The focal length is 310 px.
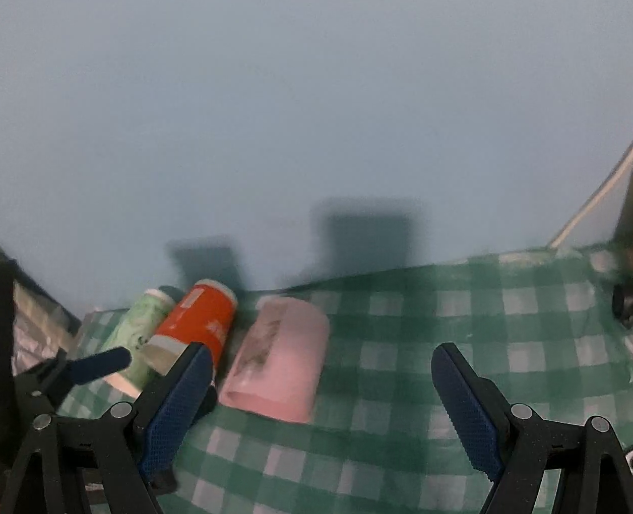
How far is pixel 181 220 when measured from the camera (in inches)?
12.16

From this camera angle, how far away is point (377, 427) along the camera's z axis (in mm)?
225

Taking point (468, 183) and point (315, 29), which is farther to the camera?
point (468, 183)

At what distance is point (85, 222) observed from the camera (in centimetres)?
32.9

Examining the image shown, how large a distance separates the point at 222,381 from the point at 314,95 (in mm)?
289

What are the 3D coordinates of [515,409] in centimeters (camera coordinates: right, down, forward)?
(5.6, 4.3, 6.7)

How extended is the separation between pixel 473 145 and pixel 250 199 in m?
0.199

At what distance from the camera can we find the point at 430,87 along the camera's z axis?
18.4cm

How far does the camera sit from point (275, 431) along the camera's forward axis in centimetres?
25.1

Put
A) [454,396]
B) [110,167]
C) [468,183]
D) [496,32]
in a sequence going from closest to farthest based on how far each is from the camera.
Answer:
1. [454,396]
2. [496,32]
3. [468,183]
4. [110,167]

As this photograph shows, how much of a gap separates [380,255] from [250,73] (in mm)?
212

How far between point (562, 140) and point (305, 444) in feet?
1.112

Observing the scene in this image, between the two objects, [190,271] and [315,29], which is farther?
[190,271]

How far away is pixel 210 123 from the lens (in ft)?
0.740

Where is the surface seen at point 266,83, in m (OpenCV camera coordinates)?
(-0.037, -0.125, 0.198)

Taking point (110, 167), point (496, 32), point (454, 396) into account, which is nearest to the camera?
point (454, 396)

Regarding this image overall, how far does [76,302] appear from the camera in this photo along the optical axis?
20.40 inches

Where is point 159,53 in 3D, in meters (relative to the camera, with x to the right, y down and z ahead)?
(-0.121, -0.157, 0.179)

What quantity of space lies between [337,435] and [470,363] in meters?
0.129

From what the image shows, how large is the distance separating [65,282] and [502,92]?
710 mm

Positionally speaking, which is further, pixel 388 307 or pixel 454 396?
pixel 388 307

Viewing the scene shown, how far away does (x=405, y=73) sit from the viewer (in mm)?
180

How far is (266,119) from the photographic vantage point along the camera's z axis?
0.220 meters
